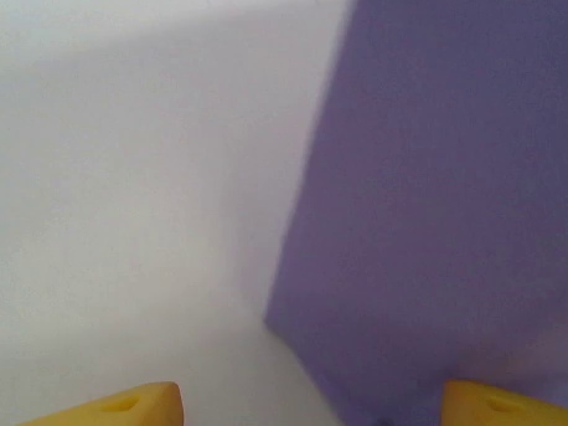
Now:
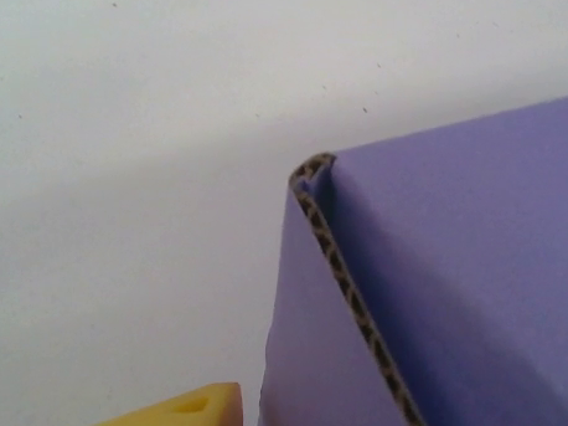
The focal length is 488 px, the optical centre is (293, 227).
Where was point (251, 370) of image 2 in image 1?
[207, 230]
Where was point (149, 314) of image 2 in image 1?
[98, 178]
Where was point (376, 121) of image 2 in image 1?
[324, 7]
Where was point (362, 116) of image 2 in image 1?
[310, 1]
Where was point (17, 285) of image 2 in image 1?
out of view
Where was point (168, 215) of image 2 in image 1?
[113, 85]
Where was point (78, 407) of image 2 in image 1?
[28, 265]
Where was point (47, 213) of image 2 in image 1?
out of view
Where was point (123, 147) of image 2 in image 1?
[59, 17]
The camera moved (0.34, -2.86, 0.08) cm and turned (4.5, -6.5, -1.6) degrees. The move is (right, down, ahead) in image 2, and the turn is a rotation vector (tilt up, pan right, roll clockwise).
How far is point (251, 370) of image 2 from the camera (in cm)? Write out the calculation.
Match in image 1: (207, 230)
Lens distortion: small
With the camera's turn undone = (207, 230) rotated by (-4.5, 6.5, 1.6) degrees = (262, 267)
Shift in y = 267 − 370 = -103 px
Pixels from centre = 267 − 227 = 40 px
Depth = (focal length × move down − pixels from centre × move ahead) ÷ shift = (488 × (-2.86) − 40 × 0.08) ÷ (-103) = (-1395.68 − 3.2) ÷ (-103) = -1398.88 ÷ (-103) = 13.6 cm
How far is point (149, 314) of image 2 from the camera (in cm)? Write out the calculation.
Match in image 1: (98, 178)
Lens distortion: small
With the camera's turn undone = (98, 178) rotated by (-4.5, 6.5, 1.6) degrees = (161, 213)
Shift in y = 213 − 314 = -101 px
Pixels from centre = 213 − 227 = -14 px
Depth = (focal length × move down − pixels from centre × move ahead) ÷ shift = (488 × (-2.86) − (-14) × 0.08) ÷ (-101) = (-1395.68 − (-1.12)) ÷ (-101) = -1394.56 ÷ (-101) = 13.8 cm
